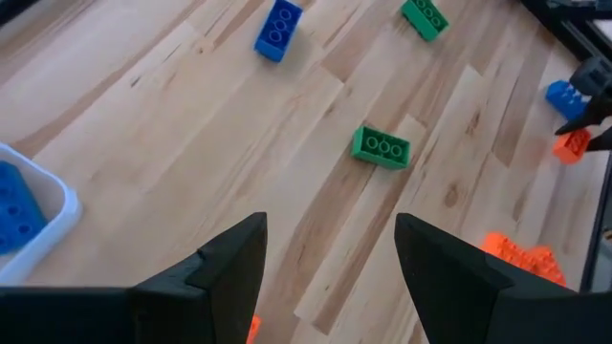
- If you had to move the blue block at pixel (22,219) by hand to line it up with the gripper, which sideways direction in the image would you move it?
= right
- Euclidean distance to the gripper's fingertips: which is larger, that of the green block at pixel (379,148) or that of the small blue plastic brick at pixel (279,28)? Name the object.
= small blue plastic brick
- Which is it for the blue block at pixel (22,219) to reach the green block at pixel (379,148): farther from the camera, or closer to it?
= farther
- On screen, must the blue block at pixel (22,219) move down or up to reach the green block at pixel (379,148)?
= up
